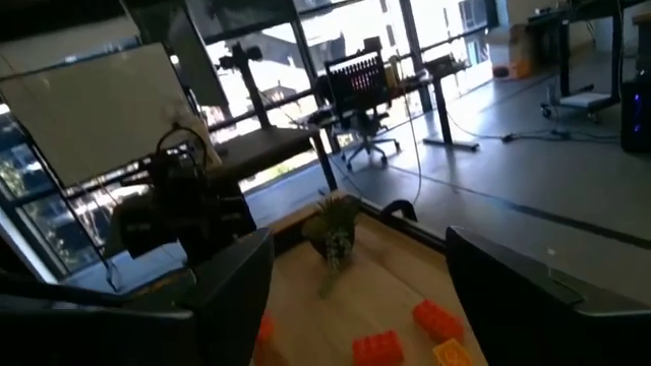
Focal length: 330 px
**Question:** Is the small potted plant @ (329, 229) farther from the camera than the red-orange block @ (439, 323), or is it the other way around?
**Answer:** the small potted plant

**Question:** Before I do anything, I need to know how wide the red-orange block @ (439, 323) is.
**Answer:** roughly 4 cm

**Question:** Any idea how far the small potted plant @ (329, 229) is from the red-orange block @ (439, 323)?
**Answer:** roughly 28 cm

